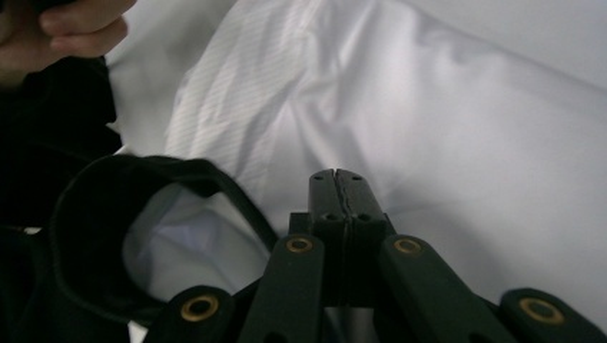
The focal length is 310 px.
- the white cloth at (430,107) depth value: 4.5 in.
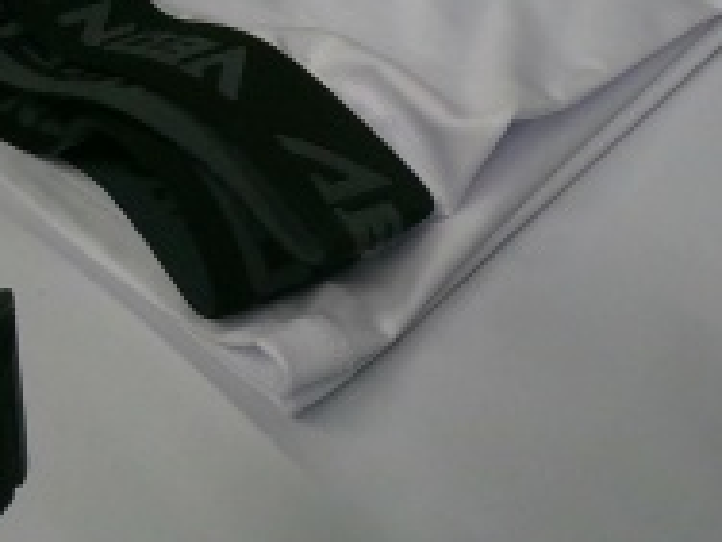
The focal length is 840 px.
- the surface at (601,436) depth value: 6.0 in.
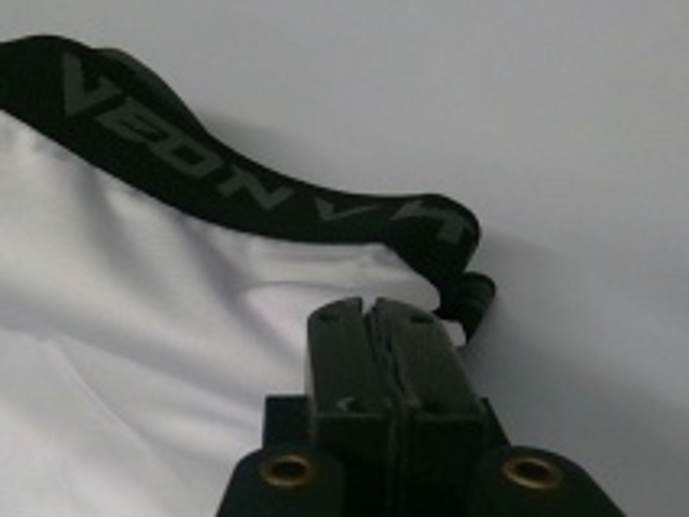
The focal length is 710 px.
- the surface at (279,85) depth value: 9.7 in.
